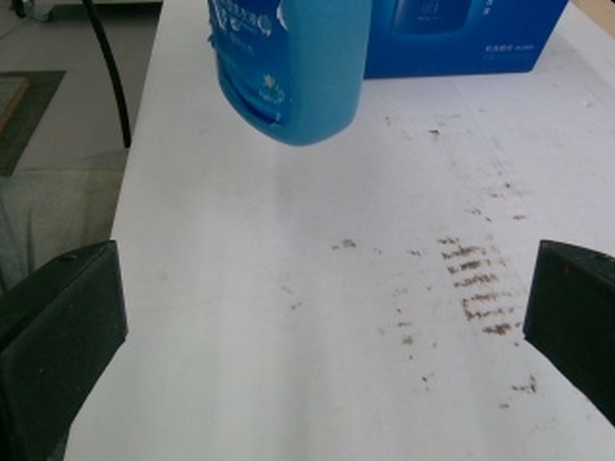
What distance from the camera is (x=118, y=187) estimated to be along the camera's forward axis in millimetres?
461

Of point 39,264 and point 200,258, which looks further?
point 39,264

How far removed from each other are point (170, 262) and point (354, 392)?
140mm

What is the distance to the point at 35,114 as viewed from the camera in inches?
56.21

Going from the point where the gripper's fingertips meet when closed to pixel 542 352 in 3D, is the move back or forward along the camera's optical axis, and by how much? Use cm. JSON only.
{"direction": "back", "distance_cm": 1.9}

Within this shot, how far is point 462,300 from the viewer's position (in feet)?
0.854

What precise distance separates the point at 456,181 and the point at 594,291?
0.258 m

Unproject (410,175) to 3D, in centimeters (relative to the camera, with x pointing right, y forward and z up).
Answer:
(7.9, 32.6, 4.2)

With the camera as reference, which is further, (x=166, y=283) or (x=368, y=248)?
(x=368, y=248)

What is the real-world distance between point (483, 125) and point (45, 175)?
1.488ft

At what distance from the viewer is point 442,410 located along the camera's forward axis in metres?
0.220

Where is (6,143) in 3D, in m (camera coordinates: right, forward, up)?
(-1.001, 1.329, 0.292)

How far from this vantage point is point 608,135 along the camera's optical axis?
36.5cm

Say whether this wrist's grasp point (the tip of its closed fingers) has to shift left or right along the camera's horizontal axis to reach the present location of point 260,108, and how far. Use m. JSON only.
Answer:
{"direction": "left", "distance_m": 0.022}

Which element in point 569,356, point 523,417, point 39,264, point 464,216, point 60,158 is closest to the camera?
point 569,356

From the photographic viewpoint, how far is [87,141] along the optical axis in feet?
4.433

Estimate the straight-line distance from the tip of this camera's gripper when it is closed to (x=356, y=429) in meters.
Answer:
0.139

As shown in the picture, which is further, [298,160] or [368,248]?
[298,160]

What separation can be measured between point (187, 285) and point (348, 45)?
0.173 meters

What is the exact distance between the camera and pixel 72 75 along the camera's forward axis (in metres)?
1.585

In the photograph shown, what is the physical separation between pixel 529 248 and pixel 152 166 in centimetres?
28.1

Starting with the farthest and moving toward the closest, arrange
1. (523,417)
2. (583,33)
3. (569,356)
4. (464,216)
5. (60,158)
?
1. (60,158)
2. (583,33)
3. (464,216)
4. (523,417)
5. (569,356)

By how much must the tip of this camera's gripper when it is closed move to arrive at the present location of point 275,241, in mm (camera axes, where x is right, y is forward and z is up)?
(-25, 171, -1)

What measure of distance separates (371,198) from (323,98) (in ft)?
0.500

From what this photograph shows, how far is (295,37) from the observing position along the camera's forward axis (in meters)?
0.146

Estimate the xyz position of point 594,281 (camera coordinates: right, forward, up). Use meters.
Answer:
(0.052, 0.078, -0.009)

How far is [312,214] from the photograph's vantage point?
0.982 feet
